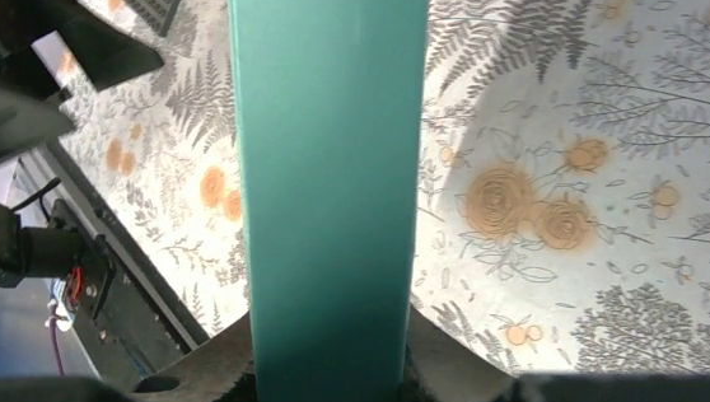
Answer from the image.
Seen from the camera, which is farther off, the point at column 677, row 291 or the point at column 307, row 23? The point at column 677, row 291.
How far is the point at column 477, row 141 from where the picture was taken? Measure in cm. 34.3 cm.
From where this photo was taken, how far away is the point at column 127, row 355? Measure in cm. 57.9 cm.
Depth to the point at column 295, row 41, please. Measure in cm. 6.6 cm.
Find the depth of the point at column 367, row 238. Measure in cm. 7.6 cm.
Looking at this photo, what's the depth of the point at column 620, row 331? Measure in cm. 27.8 cm.
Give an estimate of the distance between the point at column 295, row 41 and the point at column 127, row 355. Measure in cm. 59.5 cm.
